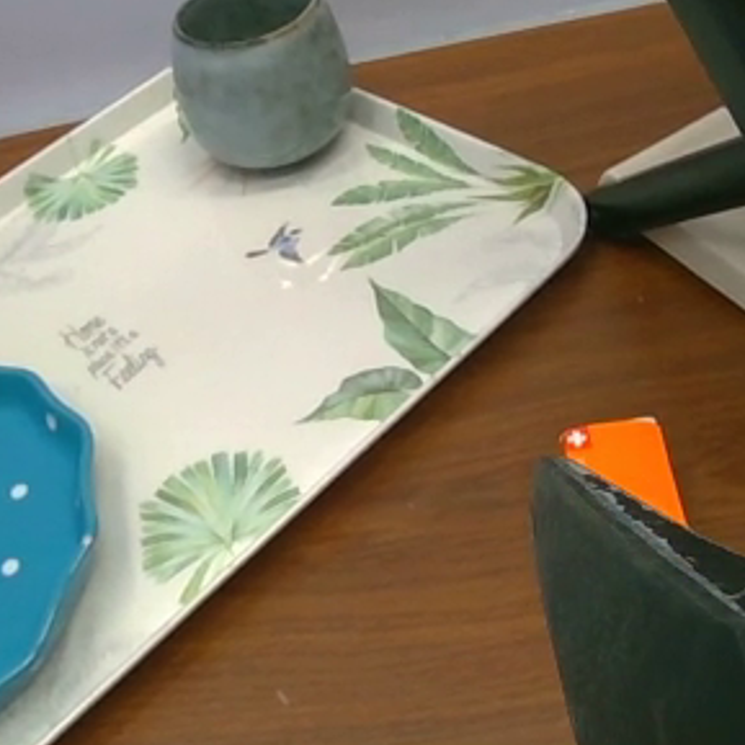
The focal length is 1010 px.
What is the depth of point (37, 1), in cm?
63.4
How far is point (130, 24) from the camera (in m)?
0.65
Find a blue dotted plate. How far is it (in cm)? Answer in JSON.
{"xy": [14, 449], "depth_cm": 44.5}
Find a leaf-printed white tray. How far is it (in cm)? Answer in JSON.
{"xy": [238, 328], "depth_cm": 48.7}
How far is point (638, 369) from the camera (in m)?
0.43
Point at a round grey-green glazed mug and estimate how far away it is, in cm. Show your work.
Pixel: (261, 65)
Edge pixels: (178, 105), (342, 37)
Size in pixels = √((342 - 178)² + (105 - 37)²) = 178 px
True size ≈ 9.4 cm
Distance from the camera = focal length · true size / size in pixels = 1010 · 9.4 / 178 = 53.3 cm
